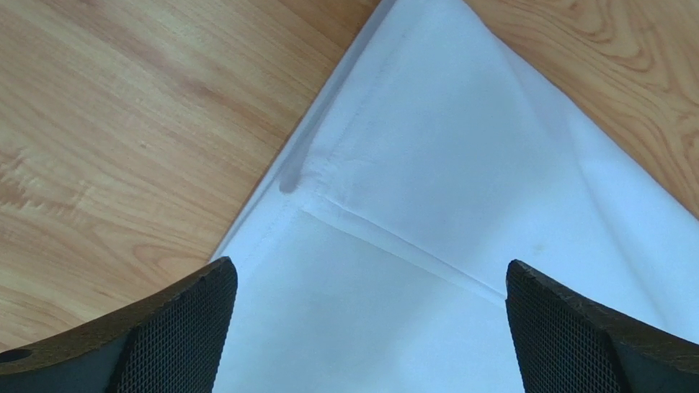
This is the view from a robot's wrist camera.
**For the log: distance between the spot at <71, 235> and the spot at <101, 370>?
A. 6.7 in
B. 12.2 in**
A. 6.7 in

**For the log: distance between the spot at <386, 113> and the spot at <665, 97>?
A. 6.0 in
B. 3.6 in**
A. 6.0 in

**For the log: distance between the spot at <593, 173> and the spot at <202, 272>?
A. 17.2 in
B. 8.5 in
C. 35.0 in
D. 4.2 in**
B. 8.5 in

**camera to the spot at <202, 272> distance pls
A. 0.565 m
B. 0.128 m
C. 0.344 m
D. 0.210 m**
B. 0.128 m

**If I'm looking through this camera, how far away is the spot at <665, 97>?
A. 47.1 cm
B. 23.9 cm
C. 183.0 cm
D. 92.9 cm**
B. 23.9 cm

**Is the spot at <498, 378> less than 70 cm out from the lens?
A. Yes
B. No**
A. Yes

